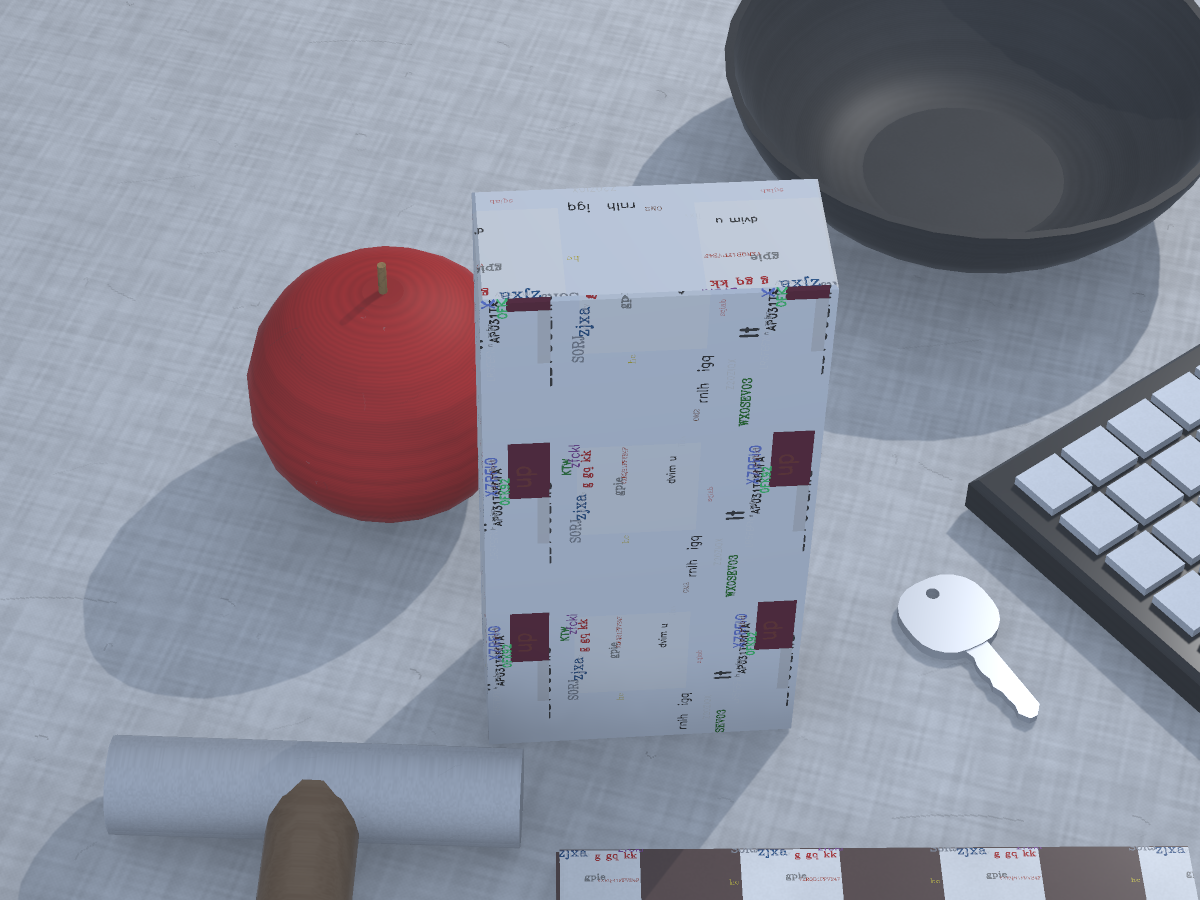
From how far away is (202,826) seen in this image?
0.74 metres

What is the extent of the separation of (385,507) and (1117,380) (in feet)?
0.79

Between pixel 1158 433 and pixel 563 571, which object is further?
pixel 1158 433

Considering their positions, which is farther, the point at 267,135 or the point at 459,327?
the point at 267,135

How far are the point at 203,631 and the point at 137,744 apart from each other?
6.6 centimetres

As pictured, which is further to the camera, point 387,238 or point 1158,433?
point 387,238

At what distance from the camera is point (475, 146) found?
948 millimetres

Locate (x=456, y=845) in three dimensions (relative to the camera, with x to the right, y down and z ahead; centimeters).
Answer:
(-3.8, 10.6, 74.4)

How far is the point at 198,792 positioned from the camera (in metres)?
0.74

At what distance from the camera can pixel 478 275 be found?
2.153ft

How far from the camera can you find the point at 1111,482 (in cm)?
82.8

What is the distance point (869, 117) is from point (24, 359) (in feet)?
0.97

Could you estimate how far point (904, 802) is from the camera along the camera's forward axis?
30.14 inches

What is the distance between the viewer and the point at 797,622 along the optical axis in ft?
2.45

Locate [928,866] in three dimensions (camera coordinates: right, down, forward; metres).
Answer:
(0.087, 0.110, 0.739)

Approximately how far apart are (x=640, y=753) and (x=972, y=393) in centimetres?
17.6

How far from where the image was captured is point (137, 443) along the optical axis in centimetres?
85.2
